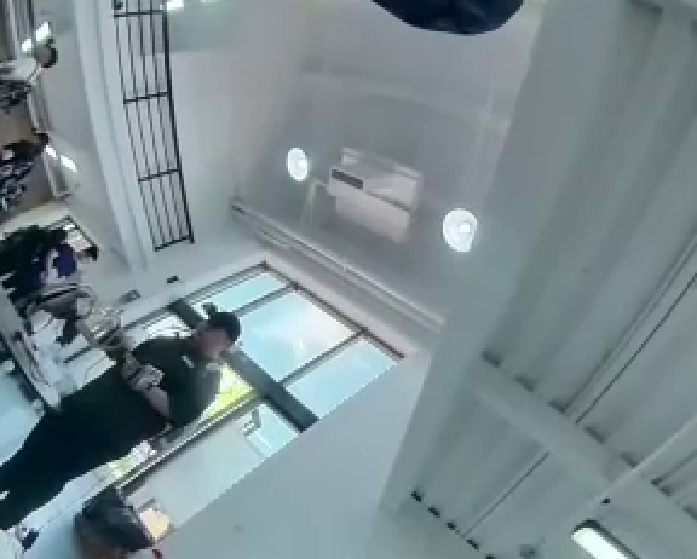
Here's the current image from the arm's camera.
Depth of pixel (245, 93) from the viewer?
approximately 250.5 in

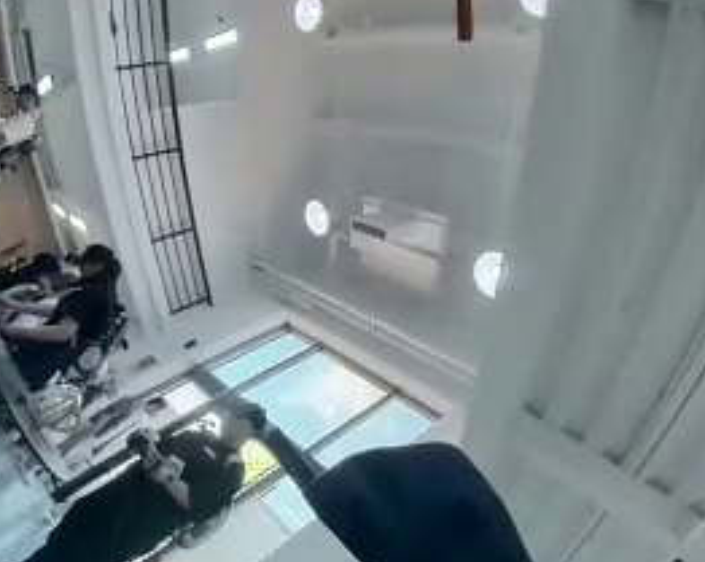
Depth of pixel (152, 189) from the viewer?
approximately 239.1 in

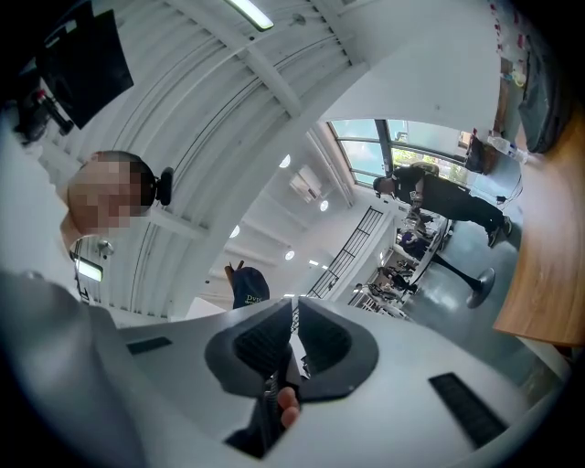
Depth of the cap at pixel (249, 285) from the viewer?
approximately 19.5 in

